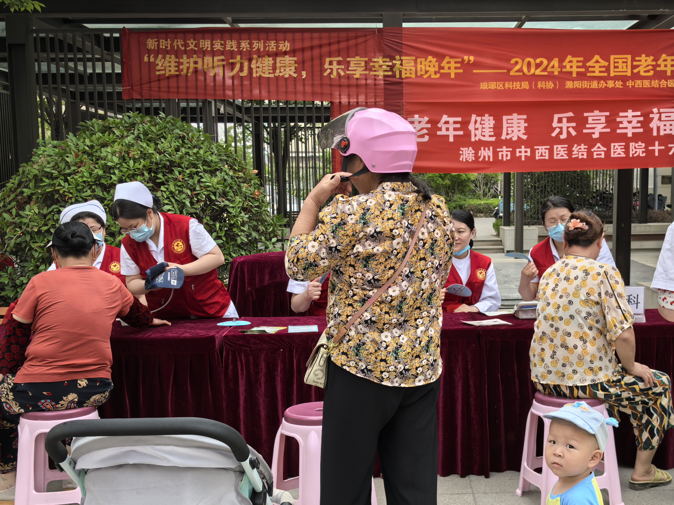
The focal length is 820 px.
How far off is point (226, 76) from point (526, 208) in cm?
1364

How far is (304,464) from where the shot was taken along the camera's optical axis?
373 cm

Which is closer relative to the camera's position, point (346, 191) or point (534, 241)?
point (346, 191)

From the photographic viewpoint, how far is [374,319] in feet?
8.75

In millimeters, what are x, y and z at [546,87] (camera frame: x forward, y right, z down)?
(7403, 1903, -1501)

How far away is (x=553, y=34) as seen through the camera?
739 centimetres

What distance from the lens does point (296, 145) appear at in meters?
11.6

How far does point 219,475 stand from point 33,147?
6295mm

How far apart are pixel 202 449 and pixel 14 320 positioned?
8.17 ft

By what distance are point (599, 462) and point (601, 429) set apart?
0.13 meters

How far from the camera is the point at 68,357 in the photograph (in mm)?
4131

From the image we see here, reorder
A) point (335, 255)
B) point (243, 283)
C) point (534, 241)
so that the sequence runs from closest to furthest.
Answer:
point (335, 255)
point (243, 283)
point (534, 241)

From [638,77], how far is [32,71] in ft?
17.8

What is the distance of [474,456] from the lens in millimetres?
4547

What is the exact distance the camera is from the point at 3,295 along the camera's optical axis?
269 inches

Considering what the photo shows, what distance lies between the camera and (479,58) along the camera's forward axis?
739 centimetres

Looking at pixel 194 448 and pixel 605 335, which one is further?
pixel 605 335

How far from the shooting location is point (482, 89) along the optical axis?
292 inches

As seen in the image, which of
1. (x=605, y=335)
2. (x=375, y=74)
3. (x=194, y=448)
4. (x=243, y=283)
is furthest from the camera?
(x=375, y=74)

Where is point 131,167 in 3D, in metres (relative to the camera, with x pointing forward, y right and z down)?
(6.36, -1.51, -0.63)

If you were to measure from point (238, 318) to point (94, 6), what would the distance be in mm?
3662

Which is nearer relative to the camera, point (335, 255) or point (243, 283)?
point (335, 255)

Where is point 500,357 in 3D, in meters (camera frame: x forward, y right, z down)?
(4.48, 0.91, 0.58)
